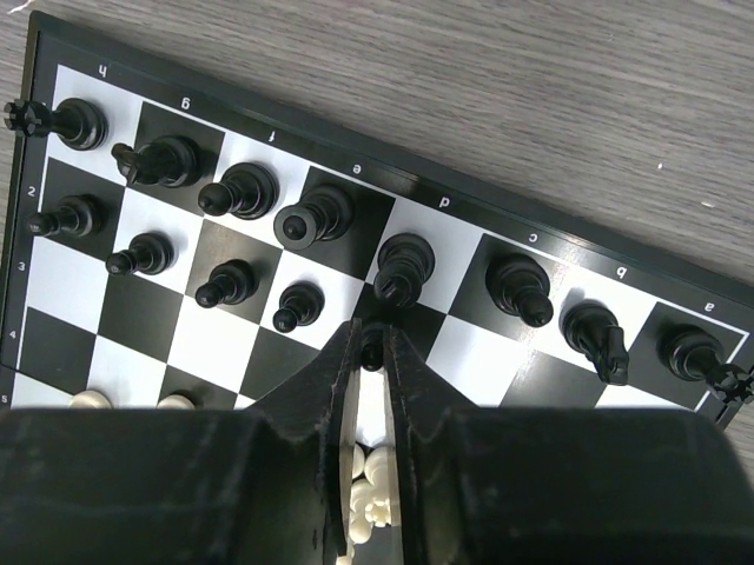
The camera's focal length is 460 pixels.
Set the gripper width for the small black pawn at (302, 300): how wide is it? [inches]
0.6 inches
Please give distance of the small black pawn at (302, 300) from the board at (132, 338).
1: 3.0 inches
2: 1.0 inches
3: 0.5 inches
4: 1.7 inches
1: 3.0 inches
